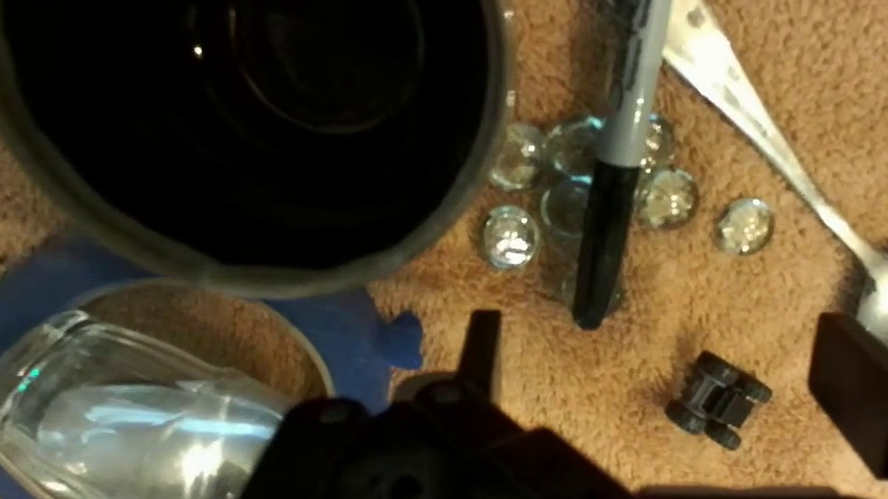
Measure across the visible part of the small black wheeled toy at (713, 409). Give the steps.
Actual span ≈ 2.4 cm
Edge pixels: (699, 434), (738, 368)
Span in the image = √((738 - 699)² + (434 - 368)²) = 77 px
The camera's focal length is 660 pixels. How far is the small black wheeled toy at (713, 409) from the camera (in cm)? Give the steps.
Depth = focal length × actual span / span in the image = 660 × 2.4 / 77 = 20.6 cm
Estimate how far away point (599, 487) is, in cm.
8.8
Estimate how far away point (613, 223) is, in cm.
18.3
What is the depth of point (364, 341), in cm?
17.8
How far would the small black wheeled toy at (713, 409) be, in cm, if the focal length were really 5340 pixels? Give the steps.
Depth = focal length × actual span / span in the image = 5340 × 2.4 / 77 = 166.4 cm
